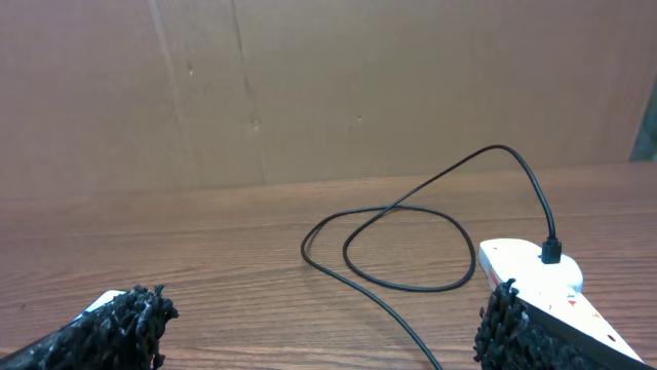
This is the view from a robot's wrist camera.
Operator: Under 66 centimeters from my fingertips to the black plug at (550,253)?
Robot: yes
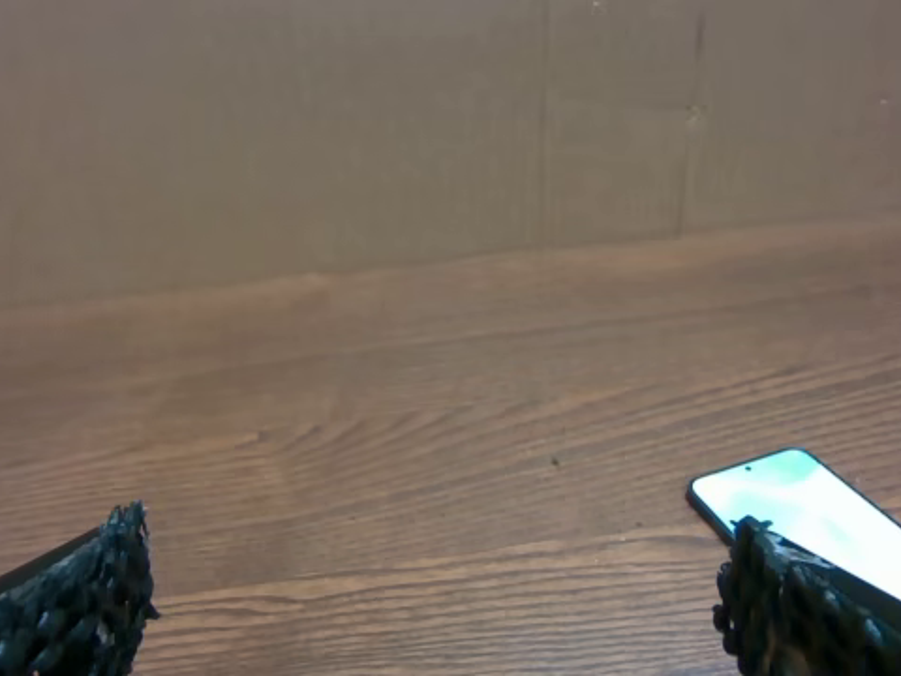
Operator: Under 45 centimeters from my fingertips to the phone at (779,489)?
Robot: yes
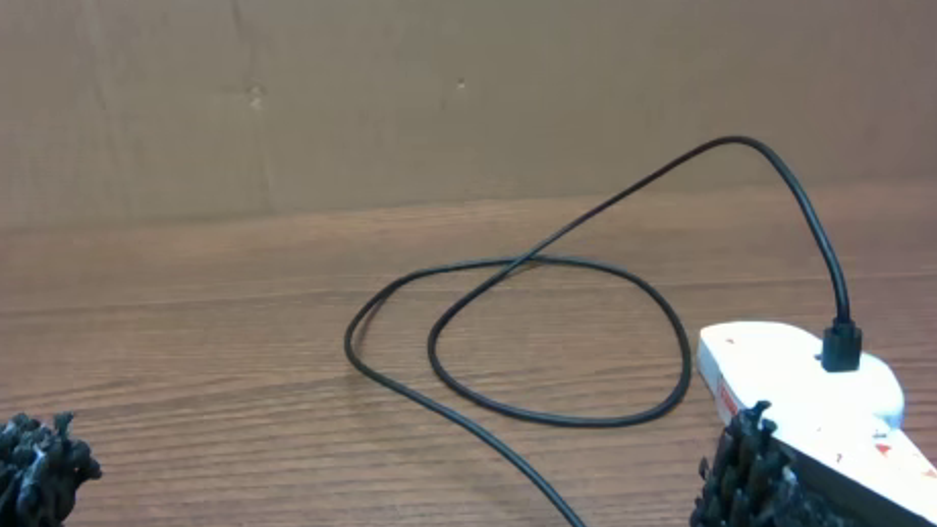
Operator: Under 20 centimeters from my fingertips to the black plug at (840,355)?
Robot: no
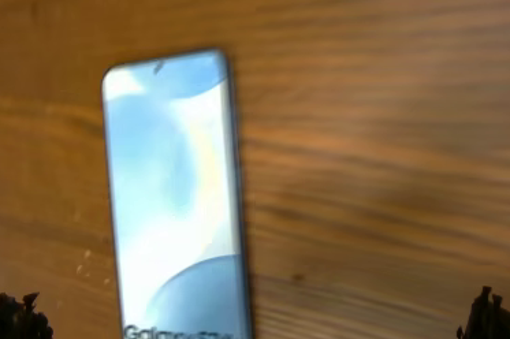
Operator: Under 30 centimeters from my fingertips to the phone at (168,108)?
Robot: yes
